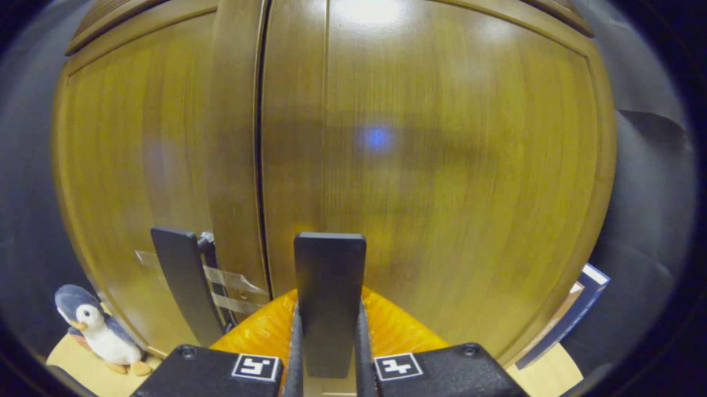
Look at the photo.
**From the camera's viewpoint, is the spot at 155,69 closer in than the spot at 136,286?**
yes

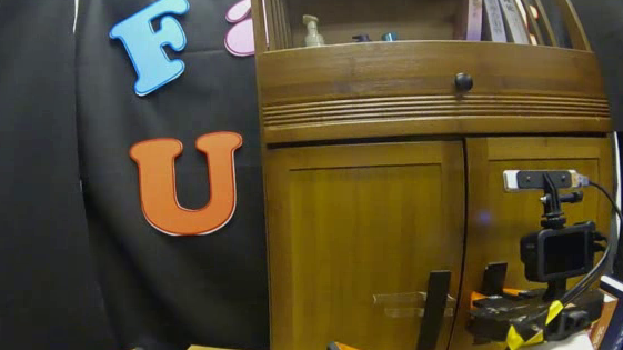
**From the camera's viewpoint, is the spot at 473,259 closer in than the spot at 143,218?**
yes

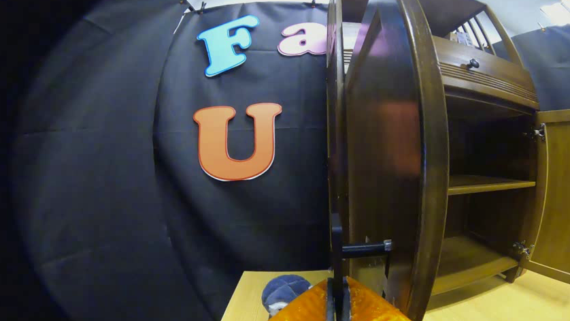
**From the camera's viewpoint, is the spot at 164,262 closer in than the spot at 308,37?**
yes

